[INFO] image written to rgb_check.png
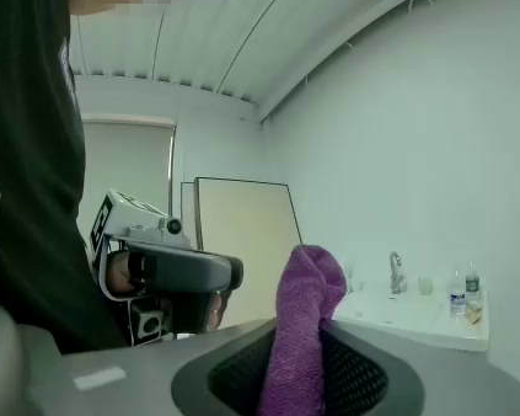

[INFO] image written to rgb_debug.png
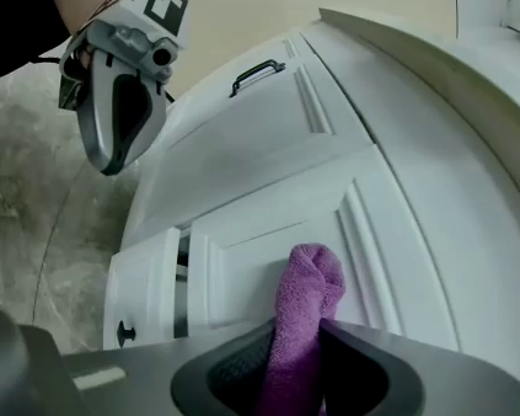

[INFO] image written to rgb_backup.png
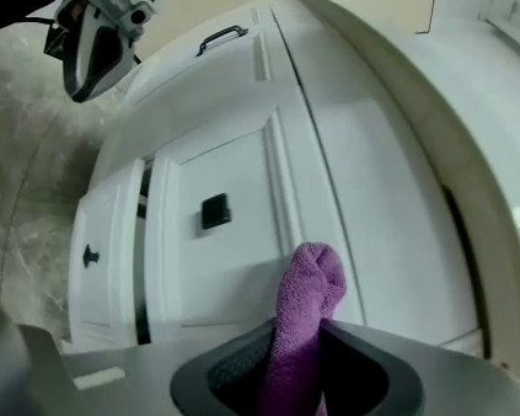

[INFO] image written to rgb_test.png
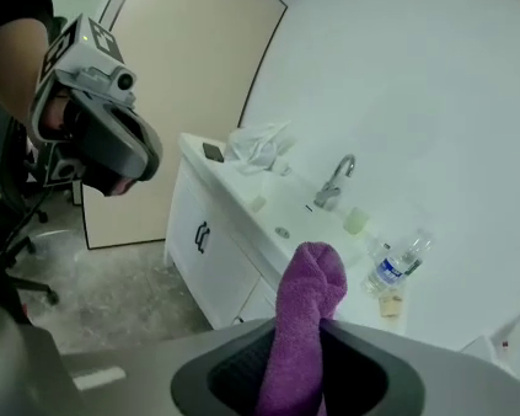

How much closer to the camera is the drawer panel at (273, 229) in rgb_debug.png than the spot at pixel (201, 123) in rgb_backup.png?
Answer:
9.2 cm
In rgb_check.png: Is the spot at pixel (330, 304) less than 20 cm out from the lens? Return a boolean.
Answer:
true
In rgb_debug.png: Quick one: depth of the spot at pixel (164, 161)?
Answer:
roughly 41.6 cm
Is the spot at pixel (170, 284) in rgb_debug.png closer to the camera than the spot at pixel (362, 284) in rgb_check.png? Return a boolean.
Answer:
true
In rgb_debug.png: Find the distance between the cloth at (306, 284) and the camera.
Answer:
roughly 9.7 cm
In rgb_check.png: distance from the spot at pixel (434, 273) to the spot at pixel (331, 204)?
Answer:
roughly 91.4 cm
